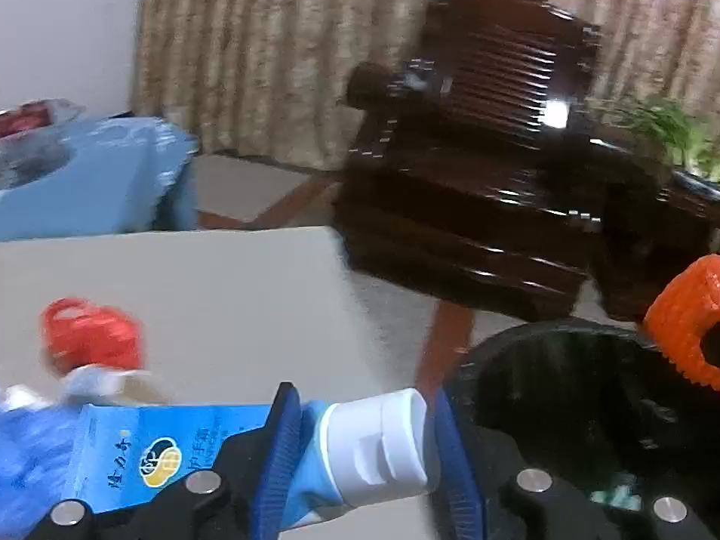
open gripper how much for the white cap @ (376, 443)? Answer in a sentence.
That'd be about 2.6 cm.
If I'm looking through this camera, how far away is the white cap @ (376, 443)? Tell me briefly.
Around 10.3 cm.
